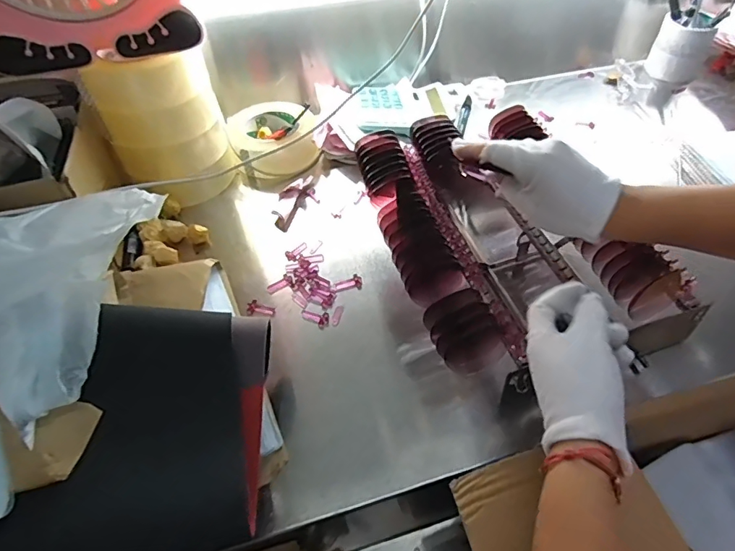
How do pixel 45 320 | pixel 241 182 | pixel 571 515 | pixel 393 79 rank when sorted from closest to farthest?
pixel 571 515 → pixel 45 320 → pixel 241 182 → pixel 393 79

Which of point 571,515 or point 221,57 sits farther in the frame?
point 221,57

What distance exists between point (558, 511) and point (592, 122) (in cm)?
63.1

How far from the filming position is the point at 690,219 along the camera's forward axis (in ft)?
1.097

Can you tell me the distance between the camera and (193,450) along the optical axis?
1.265 ft

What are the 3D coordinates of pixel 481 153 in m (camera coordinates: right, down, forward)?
(0.095, -0.100, 0.383)

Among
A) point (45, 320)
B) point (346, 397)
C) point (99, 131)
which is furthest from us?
point (99, 131)

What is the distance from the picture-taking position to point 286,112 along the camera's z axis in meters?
0.707

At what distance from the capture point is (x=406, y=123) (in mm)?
684

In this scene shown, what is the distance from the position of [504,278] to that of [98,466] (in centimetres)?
45.2

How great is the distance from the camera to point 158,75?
0.531m

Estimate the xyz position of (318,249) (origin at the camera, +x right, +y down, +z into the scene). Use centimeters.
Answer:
(-5.8, -3.2, 57.6)

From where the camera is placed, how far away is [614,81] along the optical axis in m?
0.793

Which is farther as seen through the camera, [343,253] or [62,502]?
[343,253]

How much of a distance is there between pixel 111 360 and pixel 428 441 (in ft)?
0.889

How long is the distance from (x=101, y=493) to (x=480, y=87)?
0.759 meters

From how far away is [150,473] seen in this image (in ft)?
1.201

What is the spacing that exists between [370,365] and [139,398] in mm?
202

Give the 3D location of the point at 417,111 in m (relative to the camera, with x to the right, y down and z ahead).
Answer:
(0.076, -0.248, 0.710)

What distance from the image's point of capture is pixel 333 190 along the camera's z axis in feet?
2.181

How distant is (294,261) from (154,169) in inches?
8.44

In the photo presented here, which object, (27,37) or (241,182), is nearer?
(27,37)

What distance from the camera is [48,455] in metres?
0.351
